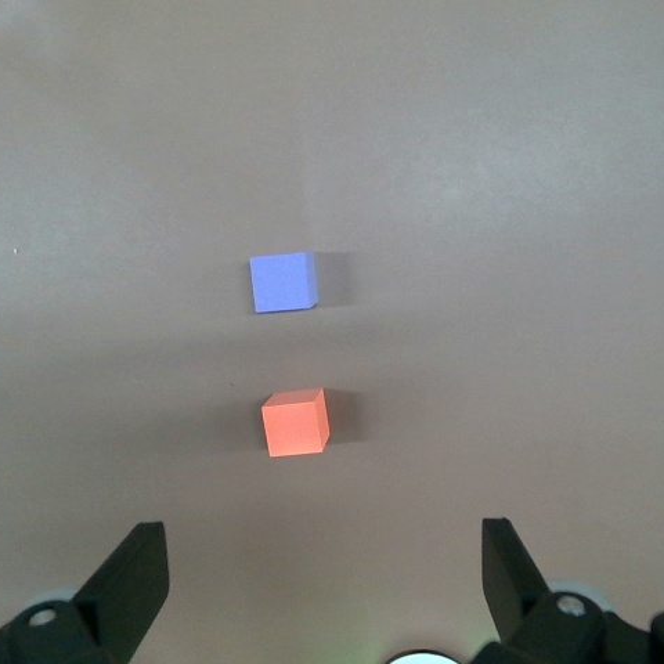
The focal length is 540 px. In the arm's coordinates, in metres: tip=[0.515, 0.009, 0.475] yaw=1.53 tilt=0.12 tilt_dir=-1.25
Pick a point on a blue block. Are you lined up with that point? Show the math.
Blue block: at (284, 277)
Spot straight below the gripper: (393, 321)
Gap right in the image ≈ -0.111 m
Gap up in the image ≈ 0.056 m
Image right, in the arm's axes = (cos(yaw), sin(yaw)) = (cos(1.53), sin(1.53)) = (0.041, 0.999)
Image up, in the arm's axes = (-sin(yaw), cos(yaw)) = (-0.999, 0.041)
Move = gap right · image right + gap up · image up = -0.111 · (0.041, 0.999) + 0.056 · (-0.999, 0.041) = (-0.060, -0.109) m
Goal = tip + move = (0.515, 0.009) + (-0.060, -0.109) = (0.455, -0.100) m
Length of the move = √((-0.060)² + (-0.109)²) = 0.124 m
Lined up (within 0.02 m)? 0.124 ≥ 0.02, so no
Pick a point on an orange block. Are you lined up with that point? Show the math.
Orange block: at (296, 421)
Spot straight below the gripper: (393, 321)
Gap right in the image ≈ -0.105 m
Gap up in the image ≈ -0.104 m
Image right, in the arm's axes = (cos(yaw), sin(yaw)) = (cos(1.53), sin(1.53)) = (0.041, 0.999)
Image up, in the arm's axes = (-sin(yaw), cos(yaw)) = (-0.999, 0.041)
Move = gap right · image right + gap up · image up = -0.105 · (0.041, 0.999) + (-0.104) · (-0.999, 0.041) = (0.100, -0.109) m
Goal = tip + move = (0.515, 0.009) + (0.100, -0.109) = (0.615, -0.100) m
Length of the move = √(0.100² + (-0.109)²) = 0.148 m
Lined up (within 0.02 m)? 0.148 ≥ 0.02, so no
